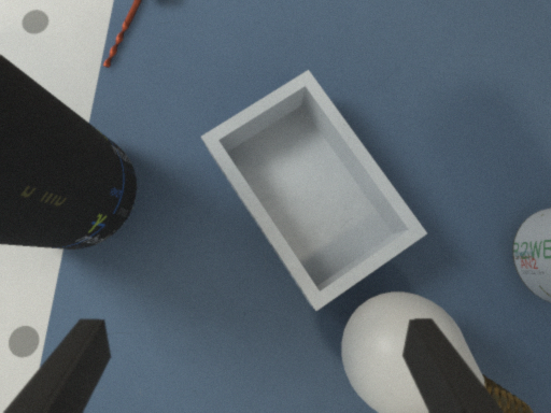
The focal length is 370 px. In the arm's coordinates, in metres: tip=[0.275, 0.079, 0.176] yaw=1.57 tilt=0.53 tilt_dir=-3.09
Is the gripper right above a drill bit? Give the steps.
Drill bit: pixel (124, 29)
Going straight down, the gripper lands at: (266, 293)
Gap right in the image ≈ -0.087 m
Gap up in the image ≈ 0.154 m
Image right, in the arm's axes = (cos(yaw), sin(yaw)) = (cos(1.57), sin(1.57)) = (0.001, 1.000)
Image up, in the arm's axes = (-sin(yaw), cos(yaw)) = (-1.000, 0.001)
Move = gap right * image right + gap up * image up = -0.087 * (0.001, 1.000) + 0.154 * (-1.000, 0.001) = (-0.154, -0.087) m
Goal = tip + move = (0.275, 0.079) + (-0.154, -0.087) = (0.121, -0.008) m
Length of the move = sqrt((-0.154)^2 + (-0.087)^2) = 0.177 m
Lined up (within 0.02 m)? 0.177 >= 0.02, so no
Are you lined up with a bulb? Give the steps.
Bulb: pixel (384, 361)
Going straight down, the gripper lands at: (266, 293)
Gap right in the image ≈ 0.048 m
Gap up in the image ≈ -0.024 m
Image right, in the arm's axes = (cos(yaw), sin(yaw)) = (cos(1.57), sin(1.57)) = (0.001, 1.000)
Image up, in the arm's axes = (-sin(yaw), cos(yaw)) = (-1.000, 0.001)
Move = gap right * image right + gap up * image up = 0.048 * (0.001, 1.000) + (-0.024) * (-1.000, 0.001) = (0.024, 0.048) m
Goal = tip + move = (0.275, 0.079) + (0.024, 0.048) = (0.299, 0.127) m
Length of the move = sqrt(0.024^2 + 0.048^2) = 0.054 m
Lined up (within 0.02 m)? 0.054 >= 0.02, so no
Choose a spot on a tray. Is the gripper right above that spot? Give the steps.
Tray: pixel (312, 189)
Going straight down, the gripper lands at: (266, 293)
Gap right in the image ≈ 0.025 m
Gap up in the image ≈ 0.057 m
Image right, in the arm's axes = (cos(yaw), sin(yaw)) = (cos(1.57), sin(1.57)) = (0.001, 1.000)
Image up, in the arm's axes = (-sin(yaw), cos(yaw)) = (-1.000, 0.001)
Move = gap right * image right + gap up * image up = 0.025 * (0.001, 1.000) + 0.057 * (-1.000, 0.001) = (-0.057, 0.025) m
Goal = tip + move = (0.275, 0.079) + (-0.057, 0.025) = (0.218, 0.104) m
Length of the move = sqrt((-0.057)^2 + 0.025^2) = 0.062 m
Lined up (within 0.02 m)? 0.062 >= 0.02, so no
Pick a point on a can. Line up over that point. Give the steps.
Can: pixel (56, 171)
Going straight down, the gripper lands at: (266, 293)
Gap right in the image ≈ -0.074 m
Gap up in the image ≈ 0.047 m
Image right, in the arm's axes = (cos(yaw), sin(yaw)) = (cos(1.57), sin(1.57)) = (0.001, 1.000)
Image up, in the arm's axes = (-sin(yaw), cos(yaw)) = (-1.000, 0.001)
Move = gap right * image right + gap up * image up = -0.074 * (0.001, 1.000) + 0.047 * (-1.000, 0.001) = (-0.047, -0.074) m
Goal = tip + move = (0.275, 0.079) + (-0.047, -0.074) = (0.228, 0.005) m
Length of the move = sqrt((-0.047)^2 + (-0.074)^2) = 0.088 m
Lined up already (within 0.02 m)? 0.088 >= 0.02, so no
